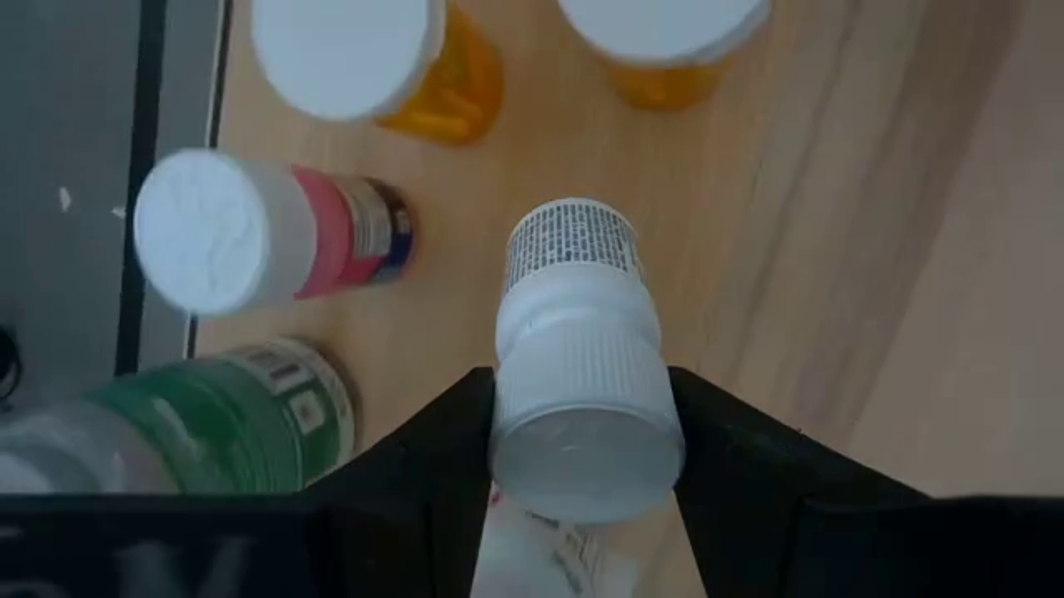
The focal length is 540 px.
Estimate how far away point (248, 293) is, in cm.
12.1
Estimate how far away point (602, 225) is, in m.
0.118
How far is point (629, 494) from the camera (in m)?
0.090
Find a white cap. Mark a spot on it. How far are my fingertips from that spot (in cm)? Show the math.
Where the fingertips would meet: at (585, 398), depth ≈ 11.0 cm
White cap: at (349, 50), depth ≈ 11.7 cm
Ahead = object depth - fingertip depth = 11.7 - 11.0 = 0.7 cm
Right of the fingertips ≈ -5.1 cm
Down from the fingertips ≈ -7.4 cm
Straight-line distance = sqrt(ahead^2 + right^2 + down^2) = sqrt(0.7^2 + (-5.1)^2 + (-7.4)^2) = 9.0 cm
